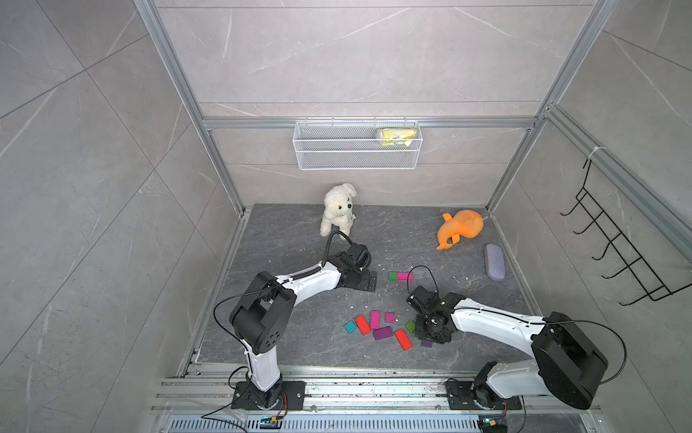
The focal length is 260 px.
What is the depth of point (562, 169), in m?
0.866
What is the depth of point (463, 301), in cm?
61.5
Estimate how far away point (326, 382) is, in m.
0.786
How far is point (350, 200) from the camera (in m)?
1.022
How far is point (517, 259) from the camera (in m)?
1.111
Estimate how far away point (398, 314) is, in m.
0.907
